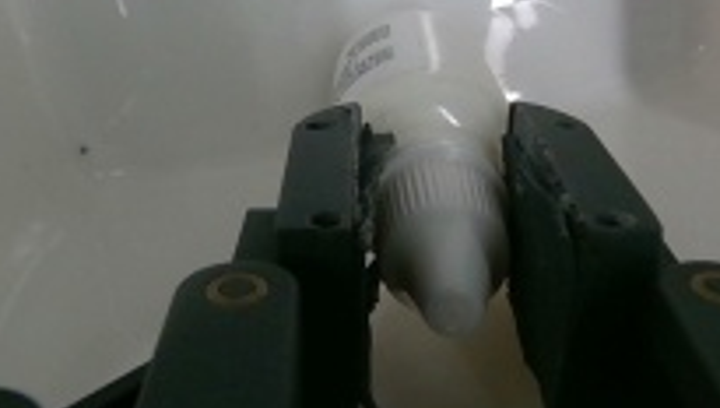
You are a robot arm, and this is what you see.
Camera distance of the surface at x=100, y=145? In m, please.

0.17 m from the camera.

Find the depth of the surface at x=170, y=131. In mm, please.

About 172 mm from the camera.

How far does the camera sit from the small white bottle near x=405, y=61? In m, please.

0.13 m, roughly.

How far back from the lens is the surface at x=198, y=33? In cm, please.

Somewhere near 16 cm.

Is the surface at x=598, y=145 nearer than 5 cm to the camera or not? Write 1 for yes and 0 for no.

0

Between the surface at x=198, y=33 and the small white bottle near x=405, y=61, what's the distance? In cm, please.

Best guess: 5 cm.

